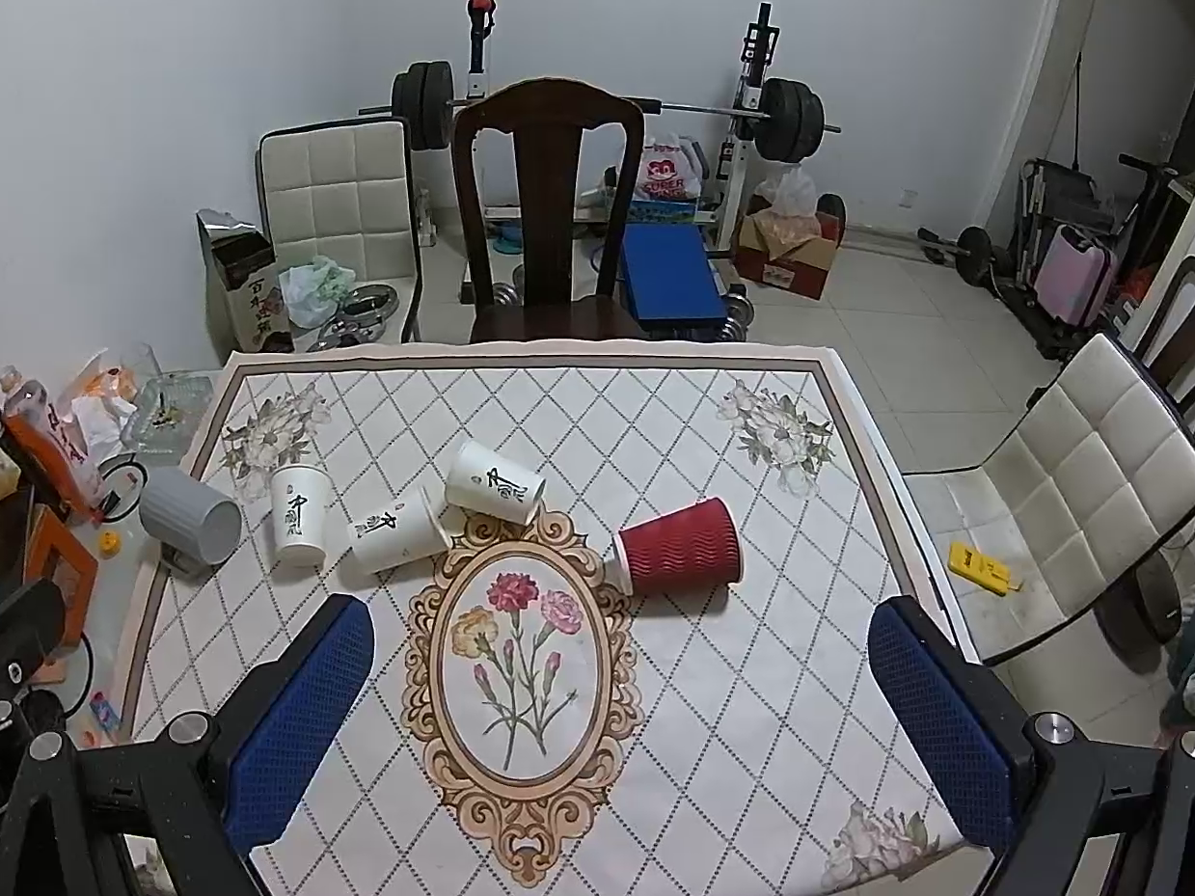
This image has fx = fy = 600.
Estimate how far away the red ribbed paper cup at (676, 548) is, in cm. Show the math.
True size ~ 11.2 cm
Opposite edges: (617, 559), (738, 538)
Apparent size = sqrt((738 - 617)**2 + (559 - 538)**2) = 123 px
Distance = focal length * true size / apparent size = 600 * 11.2 / 123 = 54.6 cm
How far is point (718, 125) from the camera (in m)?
2.23
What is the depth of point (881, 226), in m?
2.69
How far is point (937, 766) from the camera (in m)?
0.08
